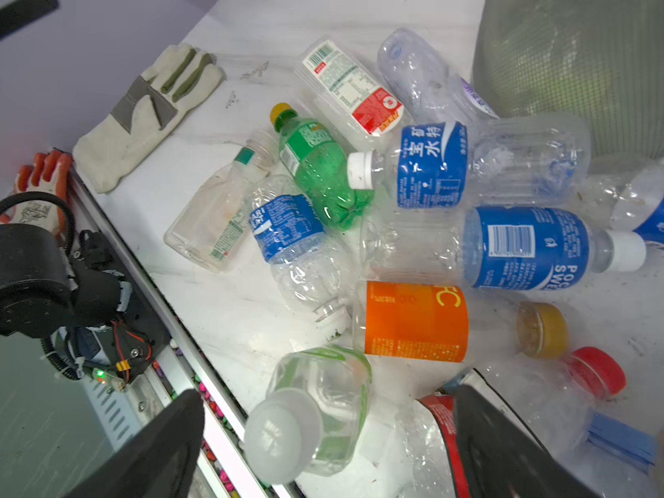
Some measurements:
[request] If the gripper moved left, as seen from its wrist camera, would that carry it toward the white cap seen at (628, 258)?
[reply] no
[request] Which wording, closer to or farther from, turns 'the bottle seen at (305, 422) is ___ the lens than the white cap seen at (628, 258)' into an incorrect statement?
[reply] farther from
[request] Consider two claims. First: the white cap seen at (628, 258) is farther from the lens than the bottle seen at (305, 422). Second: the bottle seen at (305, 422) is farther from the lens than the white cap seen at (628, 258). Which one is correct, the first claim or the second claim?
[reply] the first claim
